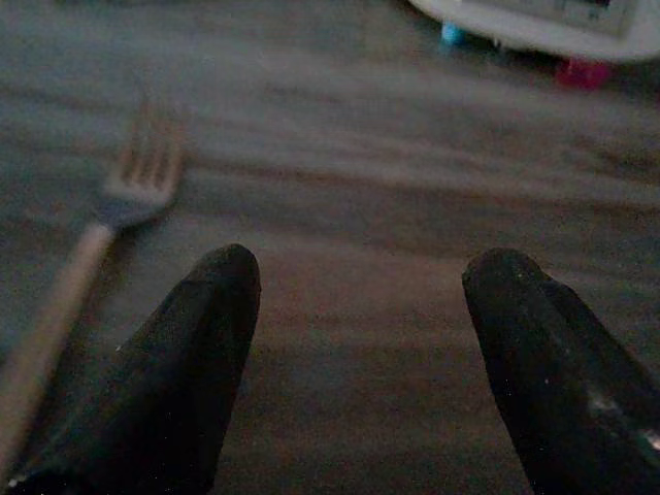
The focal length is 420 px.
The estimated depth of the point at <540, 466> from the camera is 6.6 centimeters.
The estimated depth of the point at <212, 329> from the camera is 6.9 centimeters.
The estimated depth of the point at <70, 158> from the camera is 16.2 centimeters.
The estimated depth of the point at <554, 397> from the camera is 6.3 centimeters.
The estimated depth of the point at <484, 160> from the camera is 20.4 centimeters.
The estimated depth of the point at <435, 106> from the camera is 23.9 centimeters.
